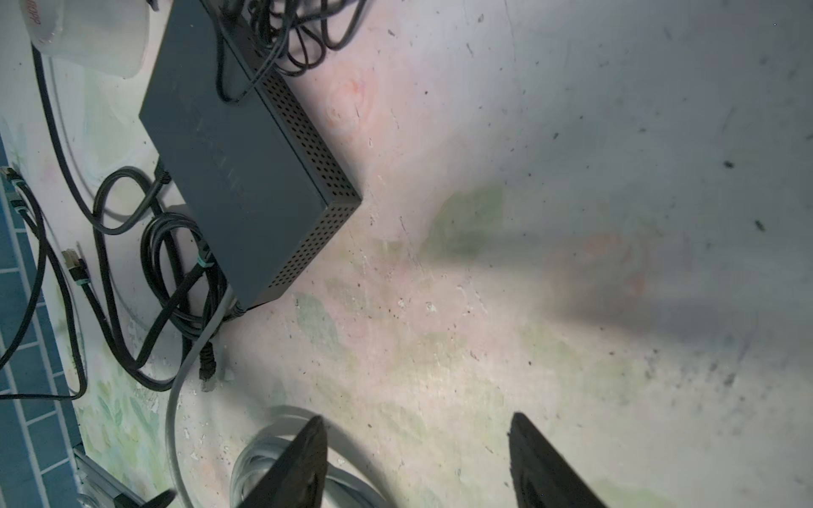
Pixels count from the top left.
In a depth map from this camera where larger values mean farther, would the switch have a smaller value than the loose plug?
Yes
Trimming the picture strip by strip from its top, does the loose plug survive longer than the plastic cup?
Yes
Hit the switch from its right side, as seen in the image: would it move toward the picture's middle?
No
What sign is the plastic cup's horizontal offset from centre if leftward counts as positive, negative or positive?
Positive
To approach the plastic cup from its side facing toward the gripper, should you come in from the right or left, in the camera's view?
Right
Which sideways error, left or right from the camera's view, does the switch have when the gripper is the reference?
Left
